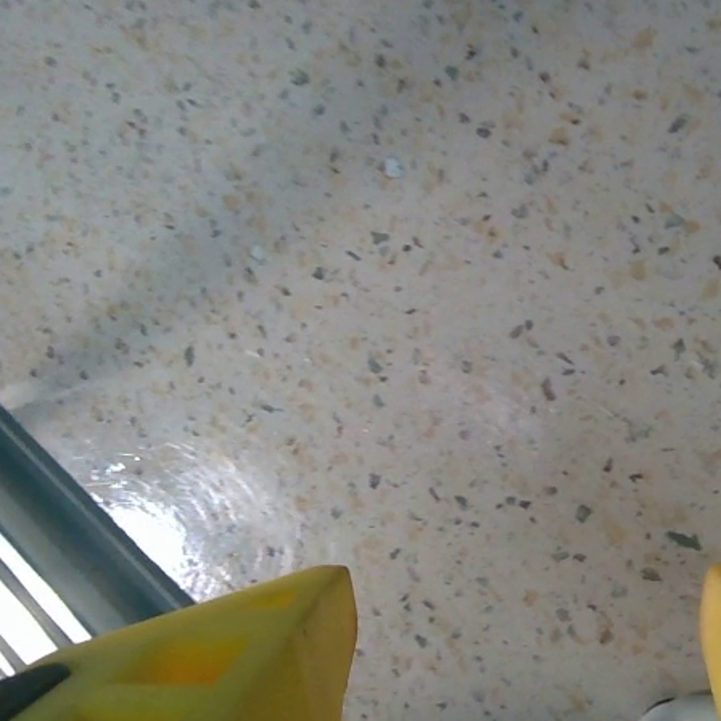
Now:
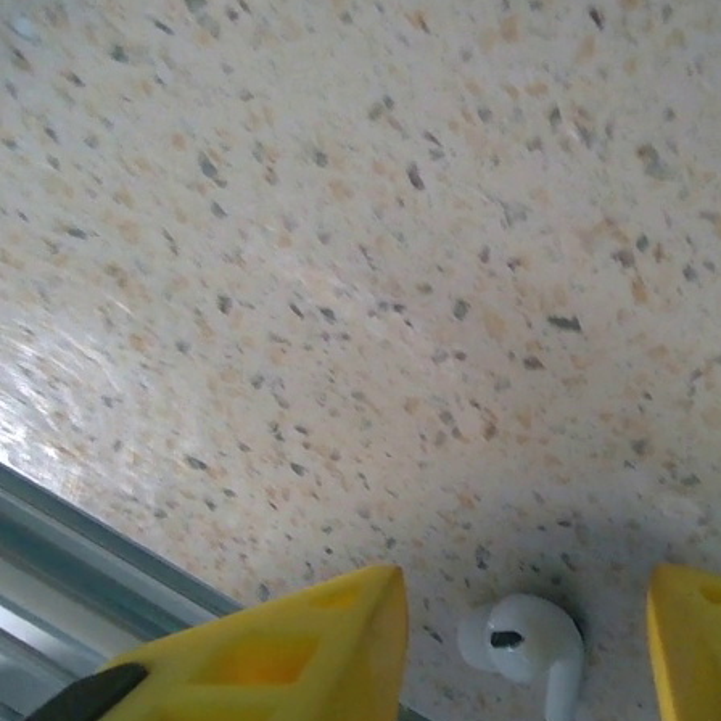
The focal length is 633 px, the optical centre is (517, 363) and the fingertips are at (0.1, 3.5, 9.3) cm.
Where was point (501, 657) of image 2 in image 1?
out of view
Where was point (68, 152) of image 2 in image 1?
[271, 344]
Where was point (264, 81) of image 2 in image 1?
[426, 300]
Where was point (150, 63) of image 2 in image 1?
[340, 281]
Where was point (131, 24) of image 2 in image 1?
[330, 252]
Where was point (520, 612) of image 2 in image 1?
out of view
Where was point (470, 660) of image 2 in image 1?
out of view
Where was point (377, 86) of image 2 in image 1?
[519, 309]
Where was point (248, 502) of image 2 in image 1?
[374, 664]
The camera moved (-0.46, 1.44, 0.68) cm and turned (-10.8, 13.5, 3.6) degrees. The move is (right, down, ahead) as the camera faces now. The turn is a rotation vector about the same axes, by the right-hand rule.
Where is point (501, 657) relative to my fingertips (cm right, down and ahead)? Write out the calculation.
In image 1: out of view, so can't triangulate
Estimated depth: about 11.7 cm
Right of the camera = (x - centre x) * depth / focal length = (501 - 517) * 11.7 / 633 = -0.3 cm
Down from the camera = (y - centre y) * depth / focal length = (657 - 363) * 11.7 / 633 = 5.4 cm
From the fingertips = (right, down, depth) - fingertips = (-0.3, 5.4, 11.7) - (0.1, 3.5, 9.3) = (-0.4, 1.9, 2.4) cm
Between the fingers? no
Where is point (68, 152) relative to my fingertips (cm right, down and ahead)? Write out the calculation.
In image 1: (271, 344)
Lens distortion: small
Without the rotation = (271, 344) rotated by (10.8, -13.5, -3.6) degrees = (64, 234)
Shift in y = 234 - 152 = 82 px
Pixels from centre = 234 - 363 = -129 px
Depth = (focal length * move down - pixels from centre * move ahead) / shift = (633 * 1.44 - (-129) * 0.68) / 82 = (911.52 - (-87.72)) / 82 = 999.24 / 82 = 12.2 cm
Right of the camera: about -8.8 cm
Down from the camera: about -4.1 cm
From the fingertips = (right, down, depth) - fingertips = (-8.8, -4.1, 12.2) - (0.1, 3.5, 9.3) = (-8.9, -7.6, 2.9) cm
Between the fingers? no
